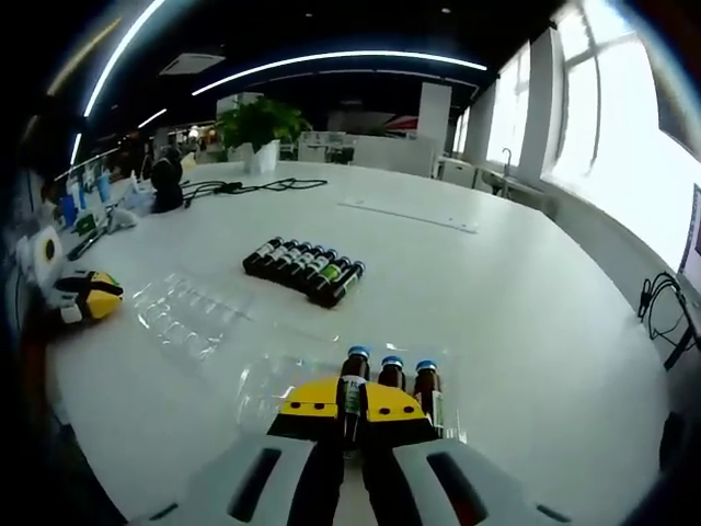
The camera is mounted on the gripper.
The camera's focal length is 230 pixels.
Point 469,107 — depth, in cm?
452.6
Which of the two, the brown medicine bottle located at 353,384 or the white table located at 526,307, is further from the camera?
white table
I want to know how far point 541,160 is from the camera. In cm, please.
153.4
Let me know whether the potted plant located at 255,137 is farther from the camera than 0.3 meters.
yes
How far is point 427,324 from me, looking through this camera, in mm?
209
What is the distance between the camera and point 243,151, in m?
0.752
